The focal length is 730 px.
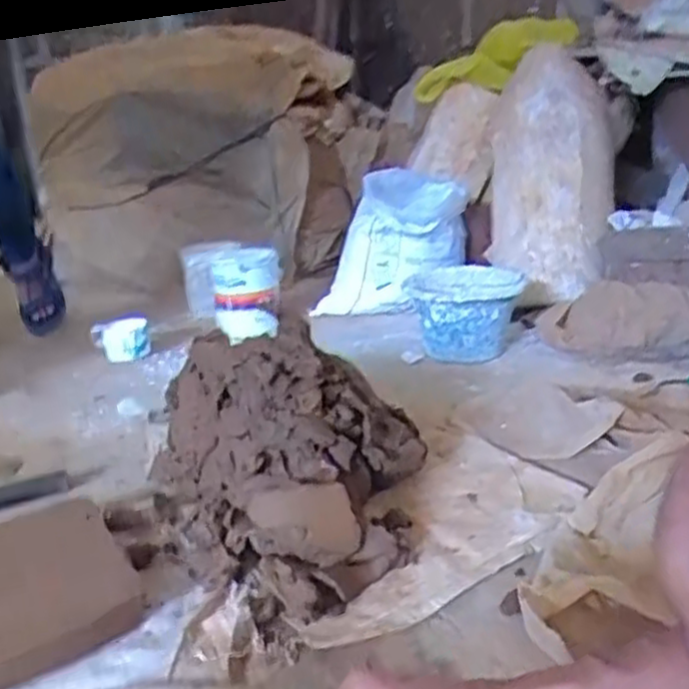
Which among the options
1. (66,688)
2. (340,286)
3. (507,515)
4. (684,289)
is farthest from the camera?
(340,286)

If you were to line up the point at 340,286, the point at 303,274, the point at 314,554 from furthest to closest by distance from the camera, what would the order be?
the point at 303,274, the point at 340,286, the point at 314,554

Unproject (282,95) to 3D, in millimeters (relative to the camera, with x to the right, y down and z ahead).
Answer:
(-177, -706, 2075)

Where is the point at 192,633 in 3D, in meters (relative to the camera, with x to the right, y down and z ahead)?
(-0.157, 0.298, 0.753)

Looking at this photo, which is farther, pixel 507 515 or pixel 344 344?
pixel 344 344

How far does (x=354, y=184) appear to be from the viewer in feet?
8.943

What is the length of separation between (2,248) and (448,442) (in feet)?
4.061

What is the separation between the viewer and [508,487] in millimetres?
1006

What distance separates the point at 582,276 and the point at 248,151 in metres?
0.961

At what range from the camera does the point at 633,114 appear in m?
1.824

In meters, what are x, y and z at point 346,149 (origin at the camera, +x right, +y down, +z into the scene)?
(0.009, -0.725, 2.716)

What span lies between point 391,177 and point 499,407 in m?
0.846

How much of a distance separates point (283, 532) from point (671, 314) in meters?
1.032

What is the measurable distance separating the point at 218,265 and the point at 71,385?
526 mm

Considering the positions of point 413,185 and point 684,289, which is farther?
point 413,185

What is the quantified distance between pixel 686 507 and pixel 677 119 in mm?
1740

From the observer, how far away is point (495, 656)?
2.446 ft

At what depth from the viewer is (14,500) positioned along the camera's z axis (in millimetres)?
1032

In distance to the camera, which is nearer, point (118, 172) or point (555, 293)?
point (555, 293)

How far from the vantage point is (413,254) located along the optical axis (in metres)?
1.685

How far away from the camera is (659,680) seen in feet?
1.198

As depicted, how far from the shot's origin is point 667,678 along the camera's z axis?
0.365 metres

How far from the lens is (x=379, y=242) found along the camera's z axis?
181.0 centimetres
